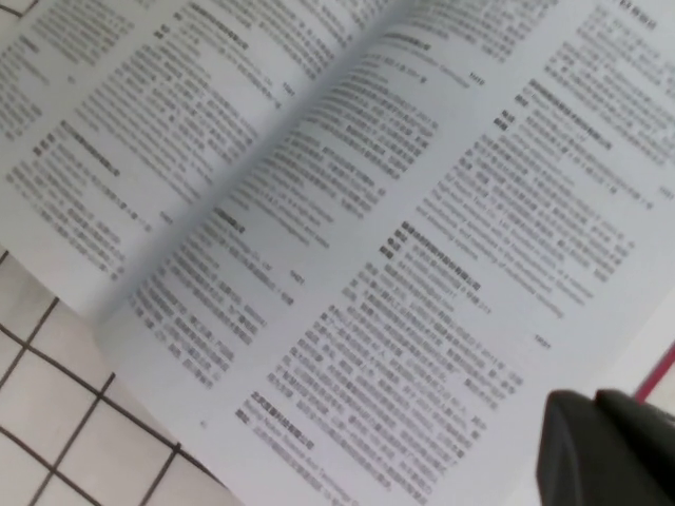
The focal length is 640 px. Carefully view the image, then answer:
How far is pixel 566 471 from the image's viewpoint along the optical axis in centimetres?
10.0

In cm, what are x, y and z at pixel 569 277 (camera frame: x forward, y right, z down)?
(27.1, 9.8, 0.5)

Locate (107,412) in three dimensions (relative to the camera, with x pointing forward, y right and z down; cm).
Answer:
(30.7, -10.9, 7.0)

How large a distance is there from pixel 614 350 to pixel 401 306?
8.7 centimetres

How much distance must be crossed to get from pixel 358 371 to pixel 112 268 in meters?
0.127

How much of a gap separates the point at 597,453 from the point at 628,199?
0.214 metres

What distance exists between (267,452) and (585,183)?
0.179 metres

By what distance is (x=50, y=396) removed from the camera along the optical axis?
31.5 centimetres

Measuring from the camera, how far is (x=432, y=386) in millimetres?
265

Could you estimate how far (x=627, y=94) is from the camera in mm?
291

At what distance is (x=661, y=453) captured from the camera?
9.2 cm

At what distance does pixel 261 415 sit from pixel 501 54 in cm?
19.9

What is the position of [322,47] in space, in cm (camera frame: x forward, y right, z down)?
(32.6, -0.7, -11.1)

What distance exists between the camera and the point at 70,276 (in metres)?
0.304

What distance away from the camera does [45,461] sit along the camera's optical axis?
0.307 m

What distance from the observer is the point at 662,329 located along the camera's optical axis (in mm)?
262

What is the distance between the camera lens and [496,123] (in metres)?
0.293

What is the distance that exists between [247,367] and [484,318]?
10.4cm
